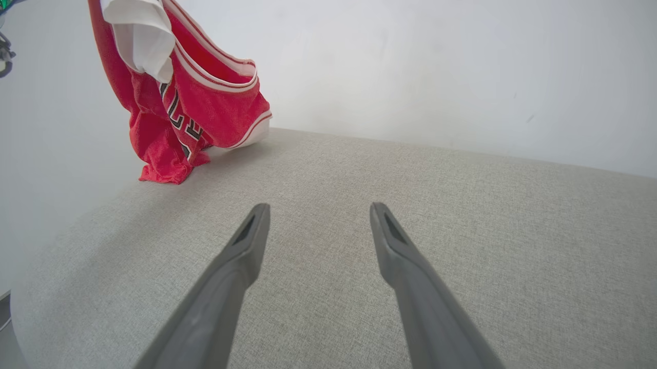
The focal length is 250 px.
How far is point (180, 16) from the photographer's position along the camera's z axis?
0.864 ft

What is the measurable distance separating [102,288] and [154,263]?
0.061 m

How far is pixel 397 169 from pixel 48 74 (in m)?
0.929

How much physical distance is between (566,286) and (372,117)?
45.2cm

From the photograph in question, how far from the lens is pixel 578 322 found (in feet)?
0.498

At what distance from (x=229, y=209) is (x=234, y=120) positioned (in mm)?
134

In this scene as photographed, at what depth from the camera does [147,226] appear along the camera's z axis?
312mm

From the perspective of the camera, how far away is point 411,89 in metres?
0.484

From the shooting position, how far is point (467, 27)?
1.260 feet

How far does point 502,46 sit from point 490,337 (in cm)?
41.3

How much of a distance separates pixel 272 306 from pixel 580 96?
1.654ft

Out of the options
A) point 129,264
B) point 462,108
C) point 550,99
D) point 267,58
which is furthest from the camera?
point 267,58

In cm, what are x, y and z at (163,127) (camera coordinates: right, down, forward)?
(-24.5, -8.3, 37.1)

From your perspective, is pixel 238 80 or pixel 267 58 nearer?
pixel 238 80

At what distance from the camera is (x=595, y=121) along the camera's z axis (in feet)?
1.190

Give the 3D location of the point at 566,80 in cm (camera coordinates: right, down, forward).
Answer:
(35.4, -15.3, 35.5)

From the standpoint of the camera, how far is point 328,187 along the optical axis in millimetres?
301

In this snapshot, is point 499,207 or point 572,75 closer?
point 499,207

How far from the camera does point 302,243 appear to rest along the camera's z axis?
0.785 ft

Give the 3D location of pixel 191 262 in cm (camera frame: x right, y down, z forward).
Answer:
(-13.5, 8.0, 24.9)

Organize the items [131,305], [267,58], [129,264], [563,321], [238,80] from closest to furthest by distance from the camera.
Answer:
[563,321] < [131,305] < [129,264] < [238,80] < [267,58]

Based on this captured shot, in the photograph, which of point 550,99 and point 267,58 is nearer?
point 550,99

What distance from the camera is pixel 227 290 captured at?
0.219 ft
